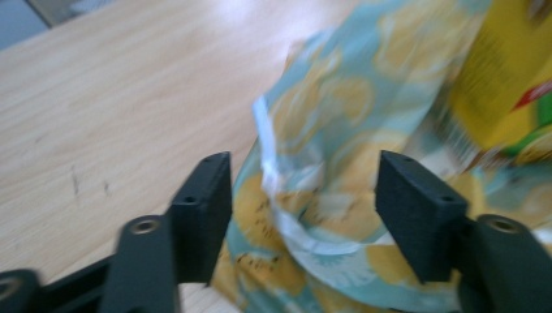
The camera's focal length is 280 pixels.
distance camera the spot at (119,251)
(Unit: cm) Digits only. 5.8
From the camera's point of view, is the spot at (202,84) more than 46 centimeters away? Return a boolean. False
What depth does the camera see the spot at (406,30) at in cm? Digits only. 14.3
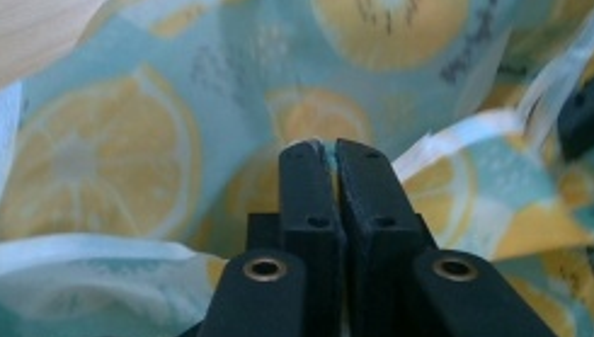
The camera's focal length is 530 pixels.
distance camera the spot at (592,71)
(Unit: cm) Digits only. 15.5
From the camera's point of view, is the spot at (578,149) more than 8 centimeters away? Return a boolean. True
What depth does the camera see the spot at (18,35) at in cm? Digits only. 28.0
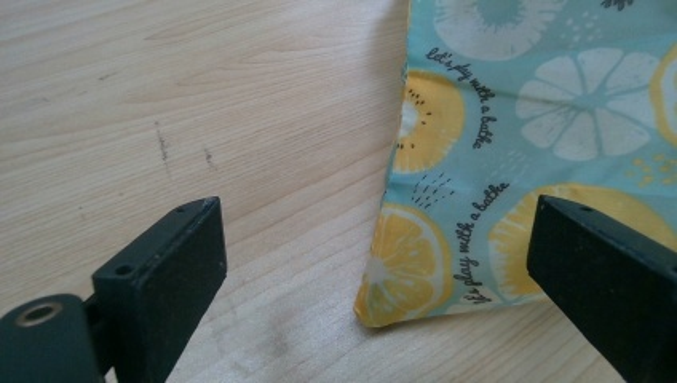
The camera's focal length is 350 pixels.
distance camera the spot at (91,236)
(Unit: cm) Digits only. 15.9
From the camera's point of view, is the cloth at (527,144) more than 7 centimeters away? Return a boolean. True
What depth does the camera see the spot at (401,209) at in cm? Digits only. 13.0
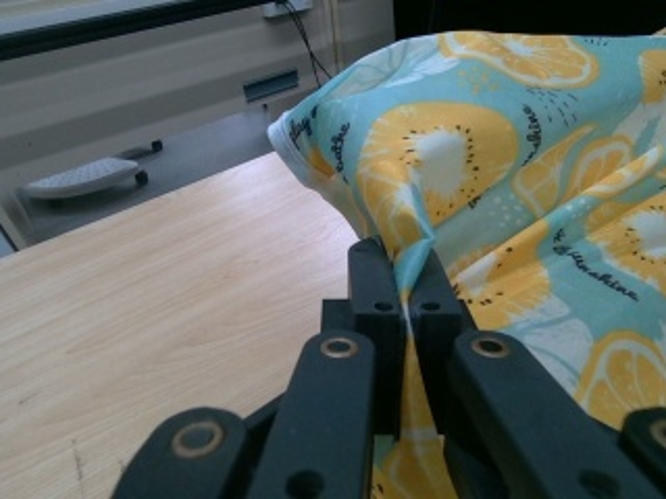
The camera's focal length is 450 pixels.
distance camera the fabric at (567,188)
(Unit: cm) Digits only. 16.0
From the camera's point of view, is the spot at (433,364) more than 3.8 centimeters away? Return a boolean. True
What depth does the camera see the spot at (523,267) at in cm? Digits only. 14.9
